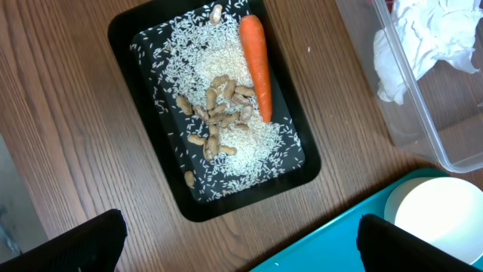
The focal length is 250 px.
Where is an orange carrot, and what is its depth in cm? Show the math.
Pixel: (252, 34)
Edges: (250, 70), (268, 67)
Span in the image = √((268 − 250)² + (70 − 67)²) = 18 px
True span ≈ 2.3 cm
Distance = focal length × true span ÷ span in the image = 250 × 2.3 ÷ 18 = 31.9 cm
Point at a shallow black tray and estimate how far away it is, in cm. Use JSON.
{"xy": [149, 14], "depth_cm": 30.4}
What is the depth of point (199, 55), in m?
0.324
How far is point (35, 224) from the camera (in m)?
0.381
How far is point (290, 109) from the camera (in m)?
0.325
